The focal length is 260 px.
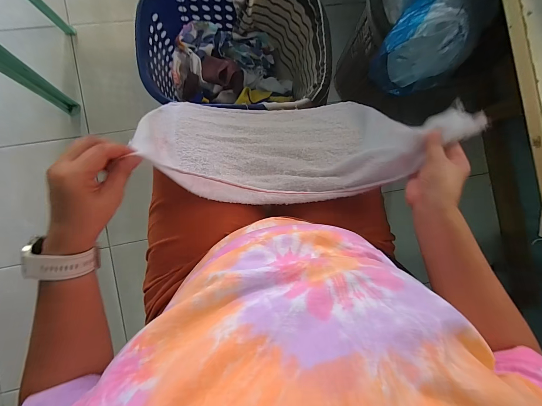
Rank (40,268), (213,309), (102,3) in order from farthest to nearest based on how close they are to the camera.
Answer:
(102,3), (40,268), (213,309)

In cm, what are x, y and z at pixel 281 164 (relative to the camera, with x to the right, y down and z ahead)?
(2.1, -7.6, 51.3)

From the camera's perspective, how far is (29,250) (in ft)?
0.901

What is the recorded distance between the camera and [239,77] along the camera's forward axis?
2.582 ft

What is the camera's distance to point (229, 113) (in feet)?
1.830

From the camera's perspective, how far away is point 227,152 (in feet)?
1.636

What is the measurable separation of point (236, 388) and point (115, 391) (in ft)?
0.290

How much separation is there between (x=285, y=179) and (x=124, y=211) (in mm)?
709

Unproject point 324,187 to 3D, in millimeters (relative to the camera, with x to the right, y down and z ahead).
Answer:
(98, -28, 477)

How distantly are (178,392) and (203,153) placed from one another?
1.245 ft

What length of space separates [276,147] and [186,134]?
0.173 m

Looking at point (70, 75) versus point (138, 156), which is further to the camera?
point (70, 75)

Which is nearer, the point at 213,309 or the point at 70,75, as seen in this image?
the point at 213,309

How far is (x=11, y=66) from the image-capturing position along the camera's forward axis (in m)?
0.678

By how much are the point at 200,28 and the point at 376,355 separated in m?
0.863

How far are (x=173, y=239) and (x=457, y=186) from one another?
425 millimetres

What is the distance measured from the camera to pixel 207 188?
0.424m

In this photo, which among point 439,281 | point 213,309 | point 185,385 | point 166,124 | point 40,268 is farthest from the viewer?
point 166,124

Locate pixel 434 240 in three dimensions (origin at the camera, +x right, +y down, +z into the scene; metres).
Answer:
(0.223, 0.051, 0.355)

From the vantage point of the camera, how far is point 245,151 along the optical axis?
1.681 ft

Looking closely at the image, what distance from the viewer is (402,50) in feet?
1.874

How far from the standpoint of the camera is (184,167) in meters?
0.462
